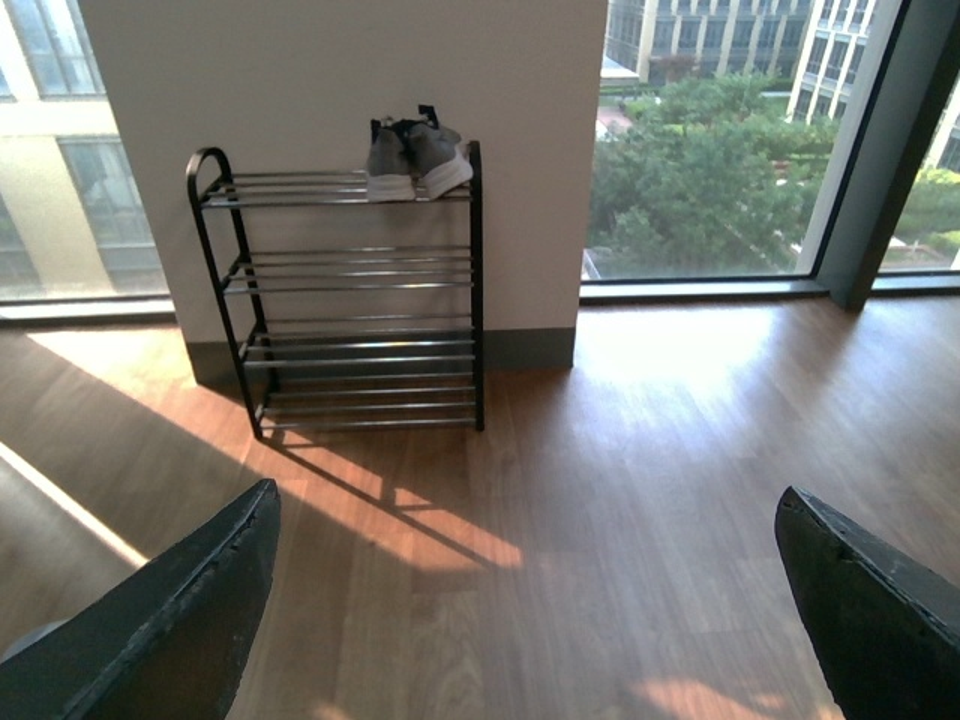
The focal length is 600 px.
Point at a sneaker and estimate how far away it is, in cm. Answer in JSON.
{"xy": [387, 165], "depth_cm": 90.8}
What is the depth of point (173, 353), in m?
1.420
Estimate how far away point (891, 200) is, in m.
1.482
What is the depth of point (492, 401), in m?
1.273
